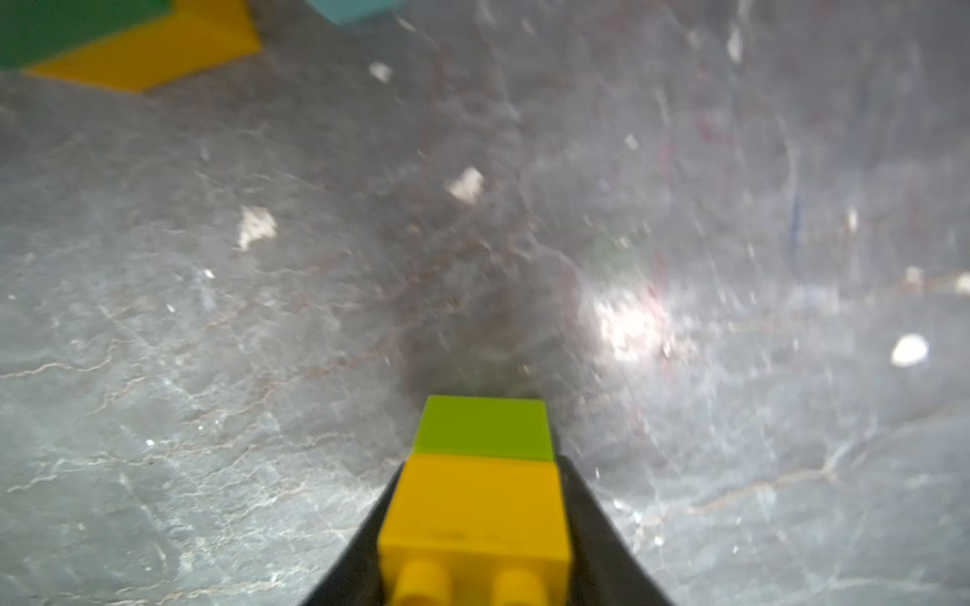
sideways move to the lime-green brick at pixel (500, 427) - Right: 0.4 cm
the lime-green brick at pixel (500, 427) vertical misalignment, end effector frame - Up: 2.4 cm
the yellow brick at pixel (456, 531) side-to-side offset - Left: 0.5 cm
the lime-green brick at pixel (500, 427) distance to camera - 8.1 cm
